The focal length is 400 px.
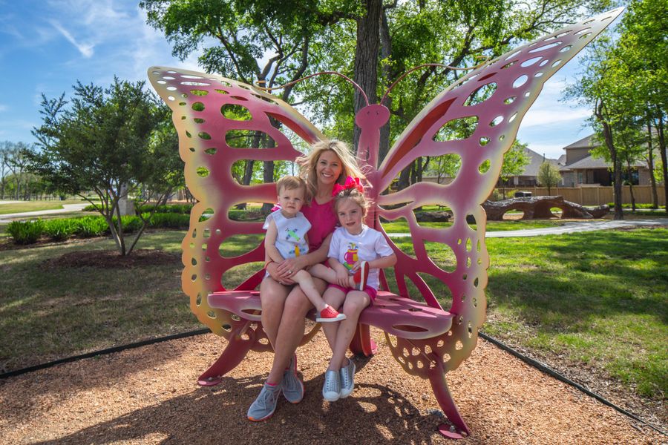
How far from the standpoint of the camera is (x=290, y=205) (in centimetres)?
271

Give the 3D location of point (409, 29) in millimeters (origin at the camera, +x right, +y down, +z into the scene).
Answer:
(2735, -7020, 14672)

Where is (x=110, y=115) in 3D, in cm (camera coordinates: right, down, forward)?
(-413, -198, 746)

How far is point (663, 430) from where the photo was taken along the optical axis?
2414 mm

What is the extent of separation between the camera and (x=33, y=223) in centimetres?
1063

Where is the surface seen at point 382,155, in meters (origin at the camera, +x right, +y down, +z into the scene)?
(1.41, -1.94, 11.70)

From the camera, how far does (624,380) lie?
118 inches

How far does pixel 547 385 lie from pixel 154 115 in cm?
798

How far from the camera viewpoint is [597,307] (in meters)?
4.70

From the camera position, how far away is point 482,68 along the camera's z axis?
274 cm

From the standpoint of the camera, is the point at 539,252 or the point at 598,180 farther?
the point at 598,180

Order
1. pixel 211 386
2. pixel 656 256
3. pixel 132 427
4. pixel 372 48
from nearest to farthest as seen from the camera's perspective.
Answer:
pixel 132 427 → pixel 211 386 → pixel 372 48 → pixel 656 256

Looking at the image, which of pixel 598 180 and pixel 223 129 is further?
pixel 598 180

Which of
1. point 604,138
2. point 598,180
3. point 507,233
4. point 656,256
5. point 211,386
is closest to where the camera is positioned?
point 211,386

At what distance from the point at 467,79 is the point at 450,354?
1.89m

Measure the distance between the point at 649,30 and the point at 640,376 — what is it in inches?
378

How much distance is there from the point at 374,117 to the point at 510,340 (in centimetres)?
247

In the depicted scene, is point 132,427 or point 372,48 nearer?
point 132,427

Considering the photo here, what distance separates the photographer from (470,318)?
2301mm

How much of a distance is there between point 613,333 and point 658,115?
1726cm

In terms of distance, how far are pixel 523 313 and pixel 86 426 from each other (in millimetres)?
4187

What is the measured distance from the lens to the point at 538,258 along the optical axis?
7.68m

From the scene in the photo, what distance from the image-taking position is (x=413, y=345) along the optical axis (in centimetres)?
267
